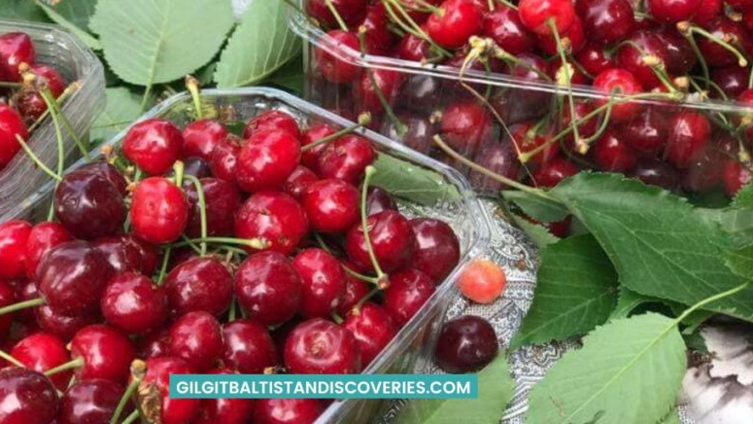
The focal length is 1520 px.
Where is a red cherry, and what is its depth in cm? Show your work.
Location: (268, 288)
Edge pixels: (253, 255), (284, 321)
Apparent size = sqrt((284 - 253)^2 + (321 - 255)^2) = 73 px
Physical size: about 2.3 cm
Distance = focal length * physical size / apparent size = 1520 * 2.3 / 73 = 47.9 cm
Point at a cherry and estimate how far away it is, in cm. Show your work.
Location: (322, 349)
Edge pixels: (286, 344), (360, 354)
Apparent size = sqrt((360 - 286)^2 + (354 - 344)^2) = 75 px
Physical size: about 2.3 cm
Distance = focal length * physical size / apparent size = 1520 * 2.3 / 75 = 46.6 cm
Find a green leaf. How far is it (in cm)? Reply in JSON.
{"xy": [662, 243], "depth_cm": 56.2}
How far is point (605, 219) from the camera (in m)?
0.571
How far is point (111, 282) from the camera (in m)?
0.470
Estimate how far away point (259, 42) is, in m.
0.688
